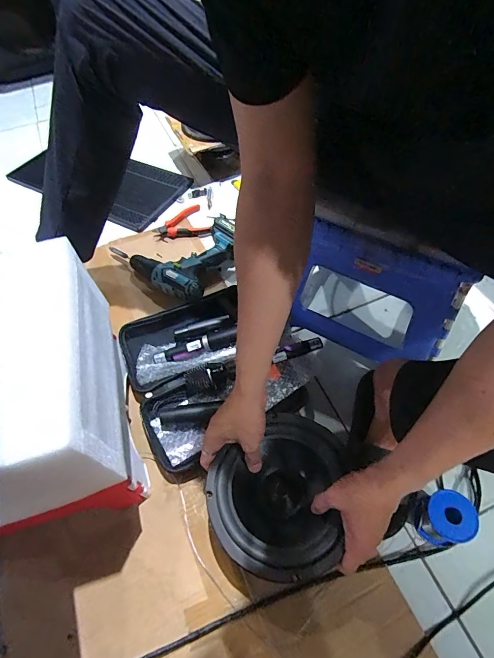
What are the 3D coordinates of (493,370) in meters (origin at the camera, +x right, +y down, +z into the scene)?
(0.201, 0.034, 0.292)

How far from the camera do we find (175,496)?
0.56m

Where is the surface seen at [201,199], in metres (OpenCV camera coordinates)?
(-0.124, -0.356, 0.983)

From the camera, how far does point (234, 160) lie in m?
1.09

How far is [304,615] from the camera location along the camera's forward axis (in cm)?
47.2

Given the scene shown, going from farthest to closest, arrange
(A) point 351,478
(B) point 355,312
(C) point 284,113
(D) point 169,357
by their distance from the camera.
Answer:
(B) point 355,312, (D) point 169,357, (A) point 351,478, (C) point 284,113

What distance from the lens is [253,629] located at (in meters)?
0.47

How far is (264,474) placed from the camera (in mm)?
521

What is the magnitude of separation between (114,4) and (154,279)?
0.44 meters

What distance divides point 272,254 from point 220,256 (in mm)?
423

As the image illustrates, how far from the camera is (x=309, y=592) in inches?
19.22

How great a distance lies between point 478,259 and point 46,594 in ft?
2.28

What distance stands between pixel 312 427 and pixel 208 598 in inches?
10.76

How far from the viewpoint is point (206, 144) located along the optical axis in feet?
3.20

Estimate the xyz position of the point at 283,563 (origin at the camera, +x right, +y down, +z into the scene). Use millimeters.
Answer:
(46, 297, 453)

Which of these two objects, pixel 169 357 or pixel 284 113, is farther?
pixel 169 357

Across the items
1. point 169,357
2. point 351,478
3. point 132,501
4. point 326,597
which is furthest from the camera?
point 169,357

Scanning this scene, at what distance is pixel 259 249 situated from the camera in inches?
16.08

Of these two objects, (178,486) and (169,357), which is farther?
(169,357)

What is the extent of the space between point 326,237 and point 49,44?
1803 millimetres

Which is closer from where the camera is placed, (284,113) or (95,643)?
(284,113)

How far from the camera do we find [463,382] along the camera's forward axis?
322 mm

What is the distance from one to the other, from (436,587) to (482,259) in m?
0.44
